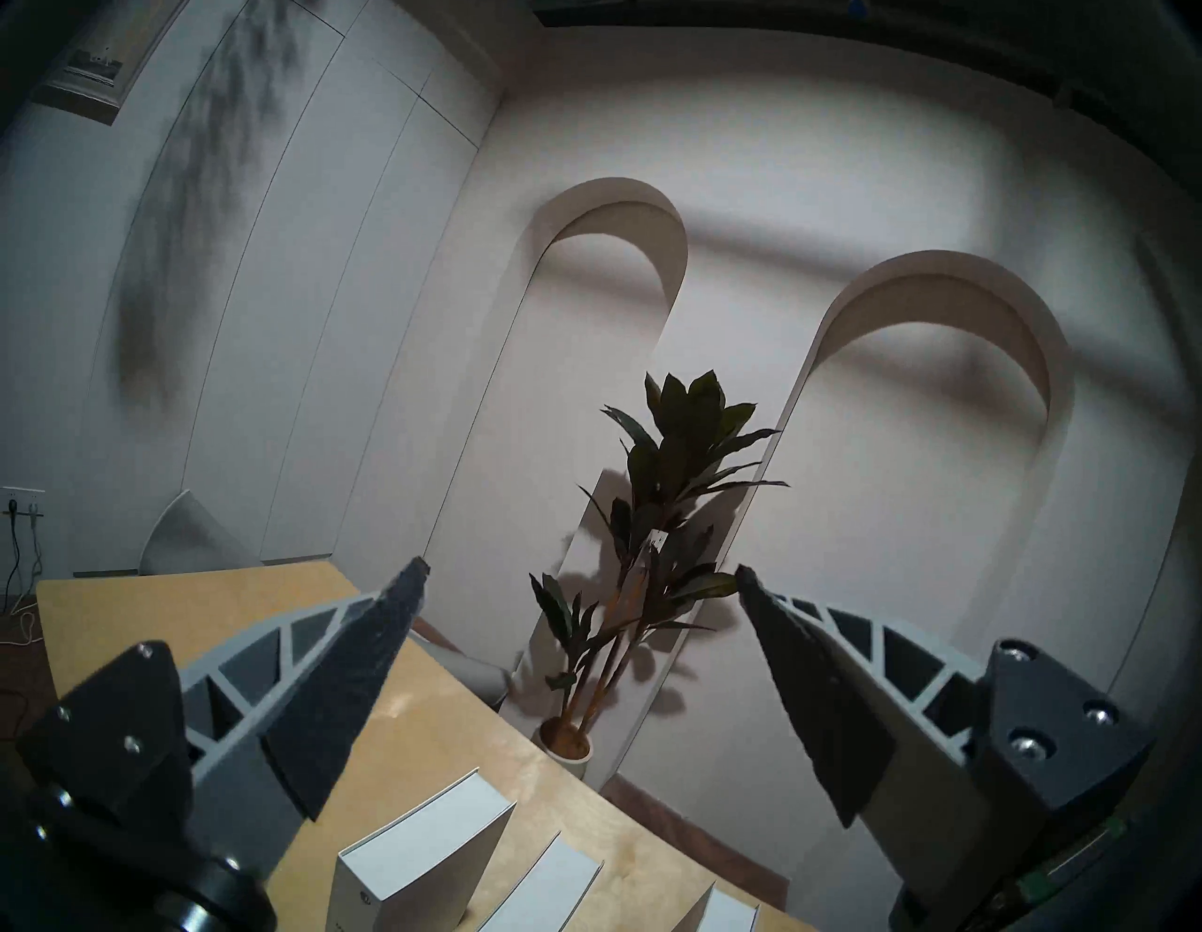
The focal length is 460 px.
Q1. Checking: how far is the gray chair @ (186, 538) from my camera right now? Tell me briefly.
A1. The distance between the lens and the gray chair @ (186, 538) is 153.7 cm.

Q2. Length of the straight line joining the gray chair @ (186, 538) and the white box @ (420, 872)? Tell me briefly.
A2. The gray chair @ (186, 538) and the white box @ (420, 872) sit about 190.9 cm from each other.

